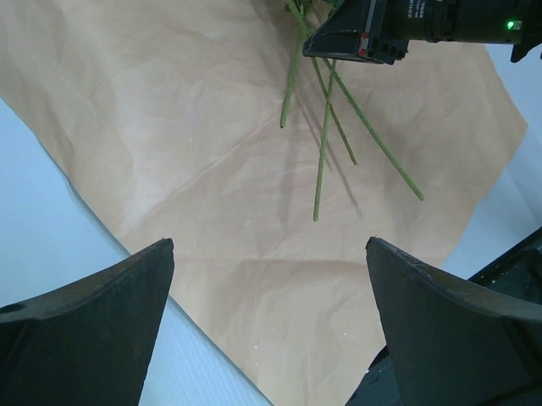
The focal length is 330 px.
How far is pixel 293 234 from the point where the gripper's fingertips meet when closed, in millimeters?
208

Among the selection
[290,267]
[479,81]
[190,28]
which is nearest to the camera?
[290,267]

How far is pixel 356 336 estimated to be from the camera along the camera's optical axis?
1.131 ft

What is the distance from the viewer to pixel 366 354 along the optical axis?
34.3 cm

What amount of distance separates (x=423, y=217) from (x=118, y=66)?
37.7 centimetres

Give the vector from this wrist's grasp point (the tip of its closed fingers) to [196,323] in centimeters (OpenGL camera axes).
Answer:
(-7.0, -9.1, -15.5)

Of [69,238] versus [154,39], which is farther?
[154,39]

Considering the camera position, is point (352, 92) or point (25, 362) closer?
point (25, 362)

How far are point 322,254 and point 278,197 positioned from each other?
3.07 inches

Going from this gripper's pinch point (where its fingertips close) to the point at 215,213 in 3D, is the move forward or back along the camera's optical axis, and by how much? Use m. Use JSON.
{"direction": "forward", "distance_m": 0.186}

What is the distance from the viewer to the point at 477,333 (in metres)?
0.069

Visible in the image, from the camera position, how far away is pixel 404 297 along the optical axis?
10.7 centimetres

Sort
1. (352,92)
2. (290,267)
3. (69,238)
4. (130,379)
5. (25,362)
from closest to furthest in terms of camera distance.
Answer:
(25,362)
(130,379)
(69,238)
(290,267)
(352,92)

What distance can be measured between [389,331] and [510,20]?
249 mm

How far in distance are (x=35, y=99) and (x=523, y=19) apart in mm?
405

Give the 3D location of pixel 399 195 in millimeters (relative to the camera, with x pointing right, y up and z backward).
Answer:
(154, 12, -405)

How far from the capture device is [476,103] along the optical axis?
482 millimetres

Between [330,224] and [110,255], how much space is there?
22.6cm

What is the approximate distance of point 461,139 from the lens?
456 mm

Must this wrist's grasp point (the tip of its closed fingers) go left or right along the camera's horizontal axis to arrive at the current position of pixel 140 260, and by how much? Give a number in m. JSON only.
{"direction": "left", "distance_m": 0.044}

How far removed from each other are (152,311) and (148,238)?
200 millimetres

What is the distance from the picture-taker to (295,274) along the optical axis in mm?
344

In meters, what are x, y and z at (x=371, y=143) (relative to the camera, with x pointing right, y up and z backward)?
(0.122, 0.078, -0.413)

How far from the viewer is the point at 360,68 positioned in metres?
0.436

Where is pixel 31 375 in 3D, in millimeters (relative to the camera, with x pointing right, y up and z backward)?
(-47, -33, -63)

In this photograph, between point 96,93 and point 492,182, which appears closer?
point 96,93

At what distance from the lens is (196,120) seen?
1.140 feet
